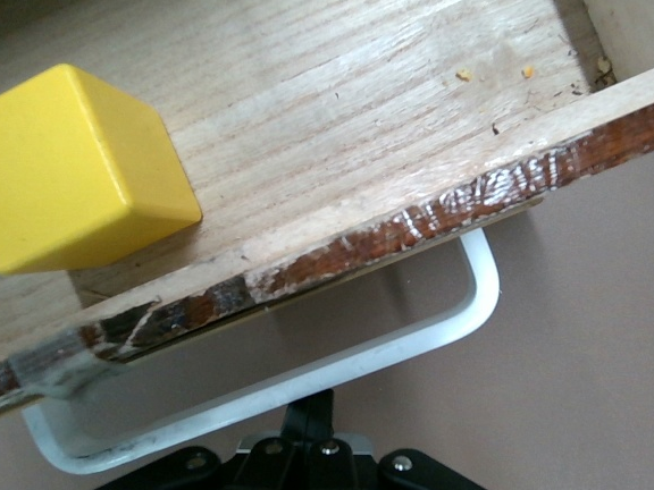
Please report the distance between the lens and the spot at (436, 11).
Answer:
Around 16.8 cm.
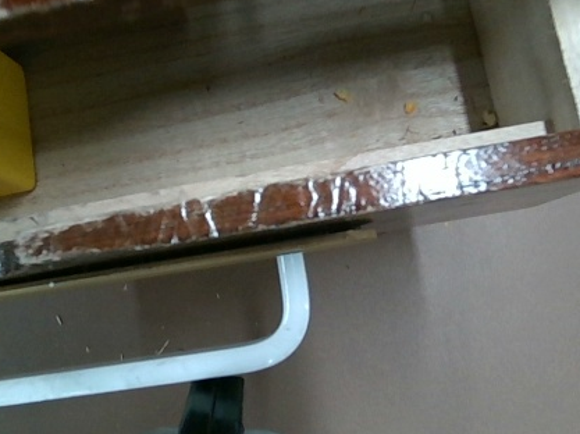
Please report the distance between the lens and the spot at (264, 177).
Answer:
Around 11.3 cm.
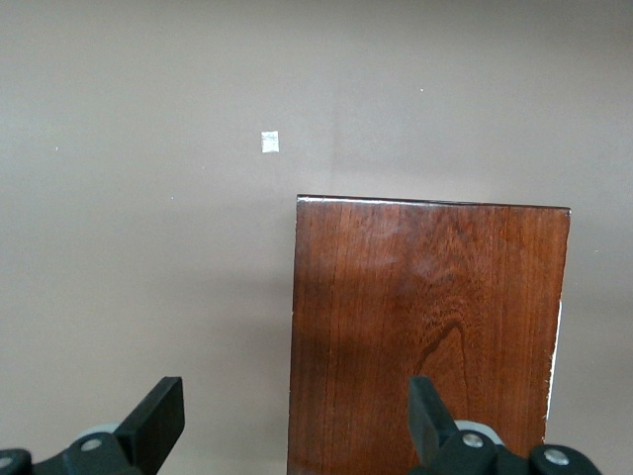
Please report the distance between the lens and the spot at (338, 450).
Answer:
Around 38.2 cm.
